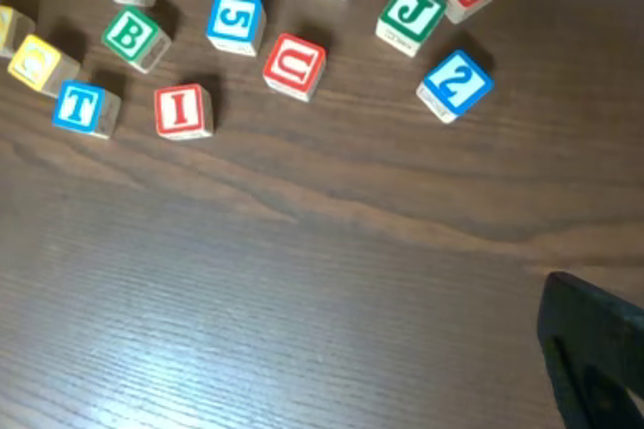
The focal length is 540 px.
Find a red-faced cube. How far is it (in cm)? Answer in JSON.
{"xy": [182, 108], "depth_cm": 33.7}
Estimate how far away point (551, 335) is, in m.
0.091
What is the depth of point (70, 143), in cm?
37.9
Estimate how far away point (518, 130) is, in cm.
33.3
